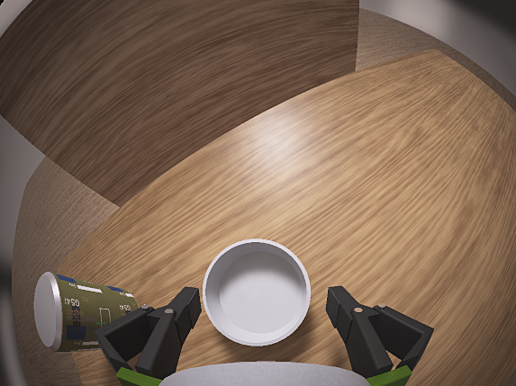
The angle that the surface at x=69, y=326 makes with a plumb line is 0 deg.
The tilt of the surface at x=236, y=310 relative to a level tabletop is 0 deg.
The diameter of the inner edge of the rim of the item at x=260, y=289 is 0.083 metres.
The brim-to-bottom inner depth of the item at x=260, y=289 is 0.022 metres.
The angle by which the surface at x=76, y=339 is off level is 90 deg.
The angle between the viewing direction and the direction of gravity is 30 deg.
